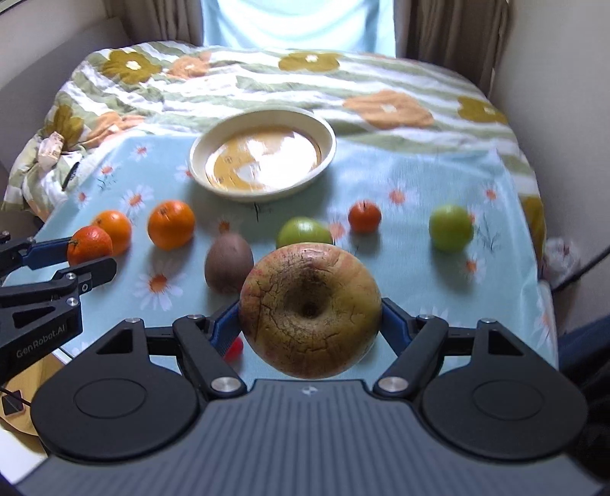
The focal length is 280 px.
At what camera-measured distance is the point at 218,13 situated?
1241 millimetres

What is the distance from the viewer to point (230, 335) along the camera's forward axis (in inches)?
4.25

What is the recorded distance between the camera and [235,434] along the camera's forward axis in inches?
1.63

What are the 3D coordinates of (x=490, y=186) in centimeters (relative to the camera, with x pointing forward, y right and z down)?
(35.9, 27.3, -7.3)

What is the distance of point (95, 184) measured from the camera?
0.379 m

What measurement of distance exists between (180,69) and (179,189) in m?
1.102

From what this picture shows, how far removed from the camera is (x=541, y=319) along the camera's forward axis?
0.679 feet

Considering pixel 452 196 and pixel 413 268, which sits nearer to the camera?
pixel 413 268

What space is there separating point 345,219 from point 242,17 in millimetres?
1612

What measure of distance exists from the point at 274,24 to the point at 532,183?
1.497 metres

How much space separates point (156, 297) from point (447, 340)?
0.925ft

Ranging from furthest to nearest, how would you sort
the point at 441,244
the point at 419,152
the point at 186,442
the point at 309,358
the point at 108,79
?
the point at 108,79 → the point at 419,152 → the point at 441,244 → the point at 309,358 → the point at 186,442

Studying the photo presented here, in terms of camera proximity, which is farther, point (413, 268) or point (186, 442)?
point (413, 268)

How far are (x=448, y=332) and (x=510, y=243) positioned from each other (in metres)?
0.300

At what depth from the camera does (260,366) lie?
9.03 inches

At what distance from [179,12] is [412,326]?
6.022 feet

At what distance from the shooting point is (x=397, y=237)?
30.9 centimetres

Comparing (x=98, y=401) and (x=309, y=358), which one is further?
(x=309, y=358)

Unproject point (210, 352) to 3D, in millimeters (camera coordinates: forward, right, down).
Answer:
(71, -27, 33)

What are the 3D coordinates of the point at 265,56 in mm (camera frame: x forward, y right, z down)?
(1060, -188, -784)

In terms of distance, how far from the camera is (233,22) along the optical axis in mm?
1285

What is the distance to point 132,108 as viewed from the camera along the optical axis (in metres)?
0.910

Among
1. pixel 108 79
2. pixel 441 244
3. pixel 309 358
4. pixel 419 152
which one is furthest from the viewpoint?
pixel 108 79
